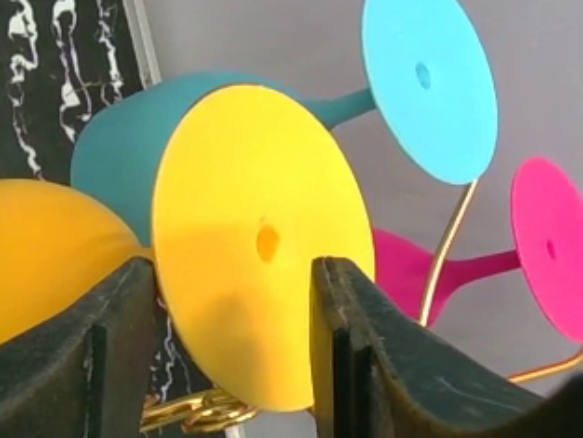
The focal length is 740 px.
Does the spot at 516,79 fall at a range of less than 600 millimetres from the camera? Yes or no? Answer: Yes
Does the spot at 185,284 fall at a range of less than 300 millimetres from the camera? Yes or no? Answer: Yes
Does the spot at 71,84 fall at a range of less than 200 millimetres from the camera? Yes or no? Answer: No
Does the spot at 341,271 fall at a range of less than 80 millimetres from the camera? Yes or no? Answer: No
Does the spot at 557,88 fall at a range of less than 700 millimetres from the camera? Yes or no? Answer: Yes
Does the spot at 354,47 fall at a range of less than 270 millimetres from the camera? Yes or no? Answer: No
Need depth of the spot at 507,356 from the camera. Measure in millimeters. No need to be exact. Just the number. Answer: 466
